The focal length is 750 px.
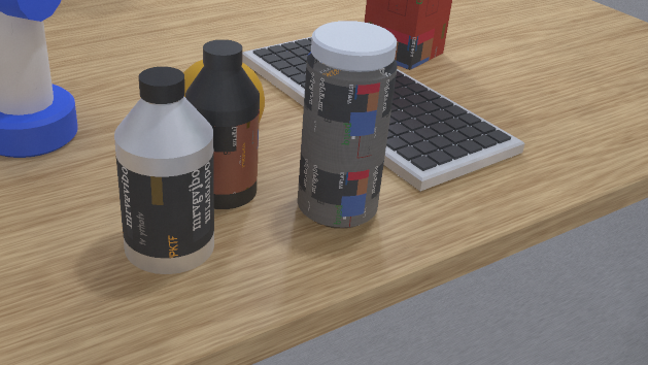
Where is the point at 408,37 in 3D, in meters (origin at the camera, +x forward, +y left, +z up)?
(0.840, -0.095, 0.163)

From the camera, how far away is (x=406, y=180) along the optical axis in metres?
0.66

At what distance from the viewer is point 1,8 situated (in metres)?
0.58

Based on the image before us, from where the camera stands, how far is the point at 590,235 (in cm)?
202.9

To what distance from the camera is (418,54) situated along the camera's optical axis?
33.75 inches

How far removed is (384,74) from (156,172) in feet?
0.57

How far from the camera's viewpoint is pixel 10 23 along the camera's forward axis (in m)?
0.59

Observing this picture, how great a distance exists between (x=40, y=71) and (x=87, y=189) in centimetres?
11.4

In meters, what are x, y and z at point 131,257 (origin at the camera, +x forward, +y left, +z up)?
(0.539, 0.141, -0.055)

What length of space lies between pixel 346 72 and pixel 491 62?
42.0cm

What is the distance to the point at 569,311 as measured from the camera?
5.808ft

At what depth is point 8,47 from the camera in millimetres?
605

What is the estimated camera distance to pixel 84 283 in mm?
521

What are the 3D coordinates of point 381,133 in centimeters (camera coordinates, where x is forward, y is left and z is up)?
(55.6, -4.3, 3.6)

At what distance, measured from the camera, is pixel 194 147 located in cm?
49.1
